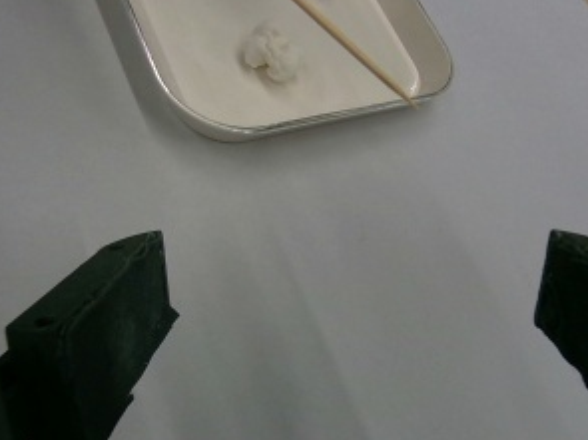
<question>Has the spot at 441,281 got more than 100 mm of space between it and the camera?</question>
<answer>Yes.</answer>
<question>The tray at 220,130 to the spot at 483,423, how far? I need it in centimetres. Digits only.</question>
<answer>14.9</answer>
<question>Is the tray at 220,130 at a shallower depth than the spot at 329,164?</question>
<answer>Yes.</answer>
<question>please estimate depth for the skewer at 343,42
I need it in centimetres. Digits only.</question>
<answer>21.8</answer>
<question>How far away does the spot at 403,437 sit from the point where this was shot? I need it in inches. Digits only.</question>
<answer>5.9</answer>
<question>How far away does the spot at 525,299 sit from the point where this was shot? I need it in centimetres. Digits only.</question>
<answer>19.7</answer>
